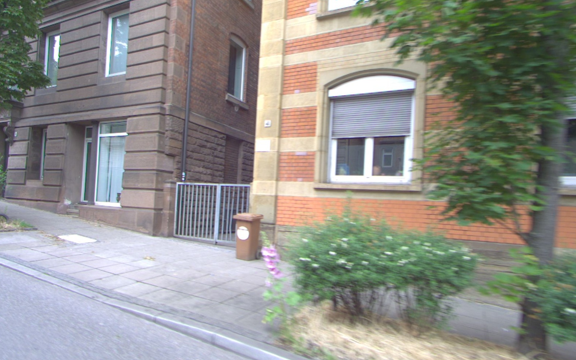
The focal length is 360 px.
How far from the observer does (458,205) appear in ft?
11.8

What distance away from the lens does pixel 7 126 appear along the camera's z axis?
13.2 m

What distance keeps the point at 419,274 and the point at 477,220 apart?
0.75 meters

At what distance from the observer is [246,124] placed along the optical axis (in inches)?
511

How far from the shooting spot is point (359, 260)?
3549 mm

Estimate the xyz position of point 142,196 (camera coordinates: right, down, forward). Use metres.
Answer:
(-3.85, 0.43, 9.37)

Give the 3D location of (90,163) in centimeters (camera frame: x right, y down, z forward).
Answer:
(-693, -54, 1247)

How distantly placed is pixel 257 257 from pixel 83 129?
8052 millimetres

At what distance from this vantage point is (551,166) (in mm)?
3386

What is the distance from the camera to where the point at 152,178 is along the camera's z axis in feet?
30.5

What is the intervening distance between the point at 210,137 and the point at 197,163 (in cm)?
98

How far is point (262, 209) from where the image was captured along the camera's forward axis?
7920mm

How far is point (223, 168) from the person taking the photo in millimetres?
11637

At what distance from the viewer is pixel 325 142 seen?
7.53 meters

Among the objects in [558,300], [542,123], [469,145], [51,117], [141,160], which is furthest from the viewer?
[51,117]

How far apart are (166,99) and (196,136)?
1.29 m

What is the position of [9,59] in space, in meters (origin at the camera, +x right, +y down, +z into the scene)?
(-6.69, -2.76, 8.60)

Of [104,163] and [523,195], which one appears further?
[104,163]

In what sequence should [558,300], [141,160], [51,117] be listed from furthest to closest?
[51,117] → [141,160] → [558,300]

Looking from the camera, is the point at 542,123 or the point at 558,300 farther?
the point at 542,123

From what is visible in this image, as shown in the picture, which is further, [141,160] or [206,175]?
[206,175]

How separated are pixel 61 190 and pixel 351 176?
921 centimetres

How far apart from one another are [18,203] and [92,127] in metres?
3.75
